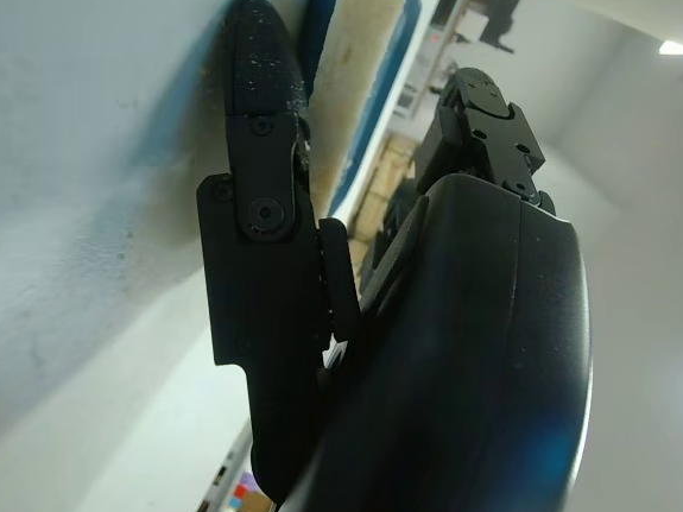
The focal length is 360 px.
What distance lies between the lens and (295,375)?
7.5 cm

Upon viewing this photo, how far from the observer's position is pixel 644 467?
2333mm

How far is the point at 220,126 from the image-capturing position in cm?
10.2

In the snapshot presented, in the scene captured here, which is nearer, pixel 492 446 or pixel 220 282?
pixel 492 446

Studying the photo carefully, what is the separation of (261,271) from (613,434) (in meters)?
3.409

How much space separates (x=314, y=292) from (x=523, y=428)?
4.5cm

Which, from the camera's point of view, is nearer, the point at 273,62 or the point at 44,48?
the point at 44,48

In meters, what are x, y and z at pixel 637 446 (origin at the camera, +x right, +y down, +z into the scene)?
(2.000, 1.285, 2.403)

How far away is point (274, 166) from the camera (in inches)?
3.12

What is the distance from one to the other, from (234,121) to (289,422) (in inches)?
2.61

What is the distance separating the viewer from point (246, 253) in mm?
77

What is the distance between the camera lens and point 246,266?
77 mm

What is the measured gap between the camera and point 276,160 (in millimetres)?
79

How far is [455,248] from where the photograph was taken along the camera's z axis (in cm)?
6.6

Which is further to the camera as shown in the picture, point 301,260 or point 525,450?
point 301,260

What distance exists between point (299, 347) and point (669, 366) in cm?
324.4

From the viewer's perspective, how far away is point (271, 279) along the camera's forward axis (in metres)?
0.077

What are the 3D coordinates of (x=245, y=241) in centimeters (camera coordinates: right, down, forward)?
(-2.1, -0.3, 7.8)

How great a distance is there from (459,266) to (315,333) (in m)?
0.033

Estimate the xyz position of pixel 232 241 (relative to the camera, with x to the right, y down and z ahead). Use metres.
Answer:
(-0.024, -0.003, 0.078)
